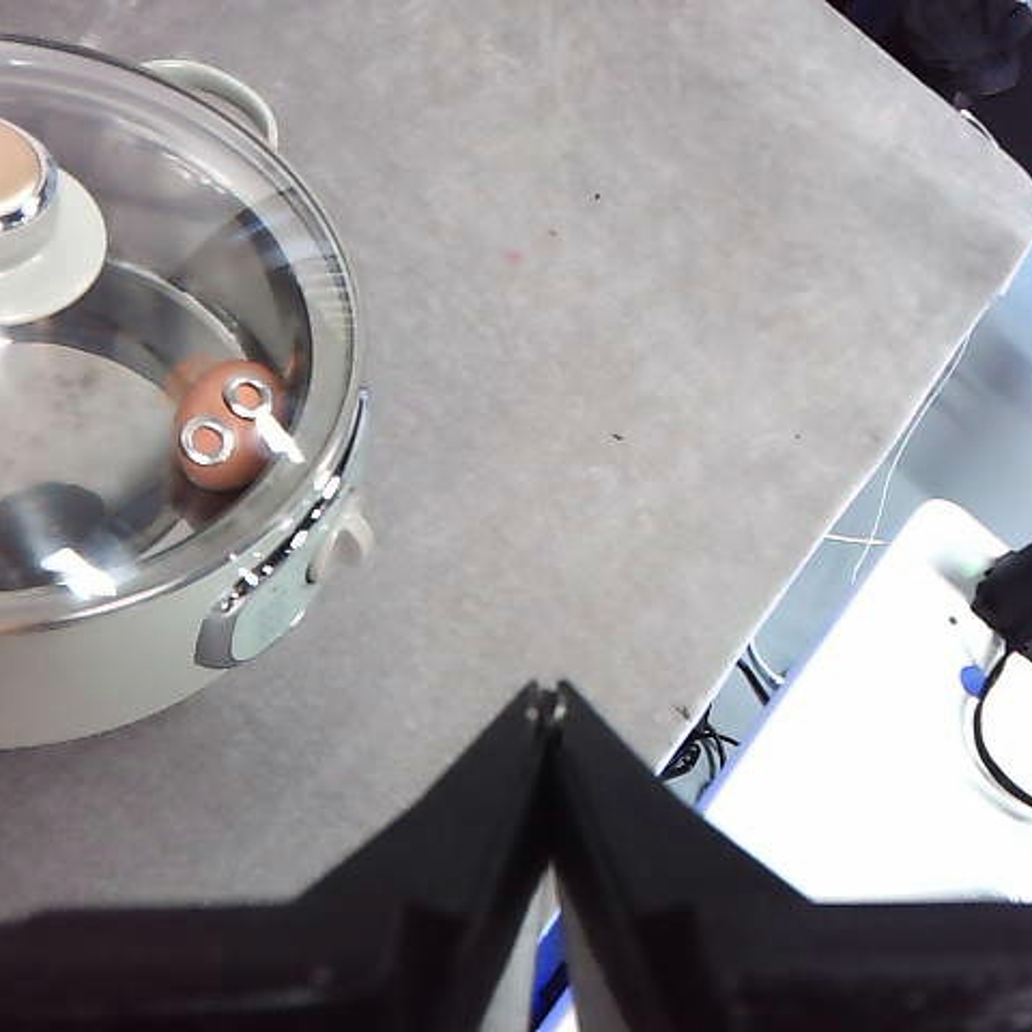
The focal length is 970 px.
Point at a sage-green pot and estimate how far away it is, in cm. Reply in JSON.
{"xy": [37, 656], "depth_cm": 29.9}
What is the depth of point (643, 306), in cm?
61.6
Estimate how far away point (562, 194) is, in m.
0.639
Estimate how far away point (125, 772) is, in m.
0.400
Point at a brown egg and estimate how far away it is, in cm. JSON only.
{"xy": [213, 396], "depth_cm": 33.4}
